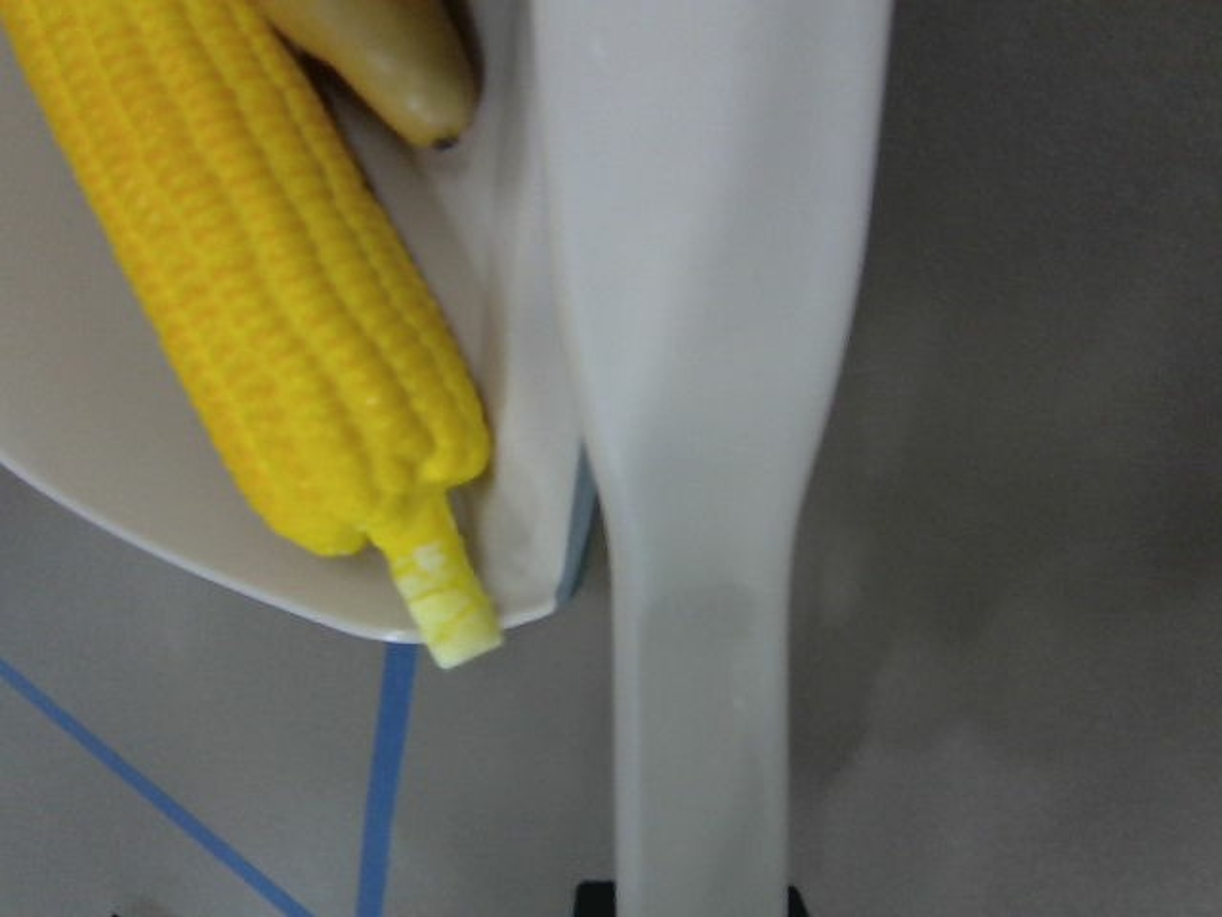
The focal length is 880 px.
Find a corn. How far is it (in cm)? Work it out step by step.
Position in the image: (298, 323)
Edge pixels: (173, 362), (399, 243)
Size in the image = sqrt((399 - 173)^2 + (362 - 243)^2) = 255 px
Actual size ≈ 4.5 cm
Distance = focal length * actual size / size in the image = 880 * 4.5 / 255 = 15.5 cm
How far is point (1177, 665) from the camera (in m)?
0.132
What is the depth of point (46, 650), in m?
0.328
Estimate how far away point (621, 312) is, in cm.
9.8
